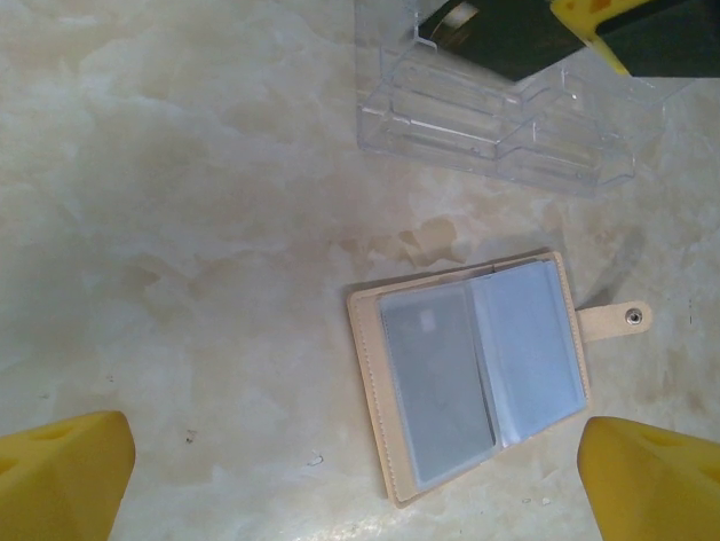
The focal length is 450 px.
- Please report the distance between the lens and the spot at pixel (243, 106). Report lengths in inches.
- Roughly 8.3in.
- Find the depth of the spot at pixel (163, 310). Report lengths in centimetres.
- It's 18.0cm away.
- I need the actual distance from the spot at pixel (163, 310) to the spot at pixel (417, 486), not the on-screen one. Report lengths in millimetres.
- The distance is about 148mm.
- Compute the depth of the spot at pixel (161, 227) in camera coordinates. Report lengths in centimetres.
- 18.4cm from the camera.
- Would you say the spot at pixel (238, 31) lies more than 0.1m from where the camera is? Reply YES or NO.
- YES
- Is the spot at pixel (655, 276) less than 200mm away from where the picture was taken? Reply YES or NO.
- NO
